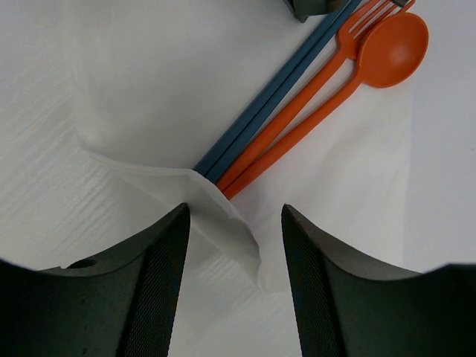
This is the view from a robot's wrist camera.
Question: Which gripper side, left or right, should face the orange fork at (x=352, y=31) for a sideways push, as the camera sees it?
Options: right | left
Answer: right

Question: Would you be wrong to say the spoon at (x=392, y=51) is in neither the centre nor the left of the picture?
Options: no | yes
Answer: no

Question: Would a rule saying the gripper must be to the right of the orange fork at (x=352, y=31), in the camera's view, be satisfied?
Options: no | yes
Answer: no

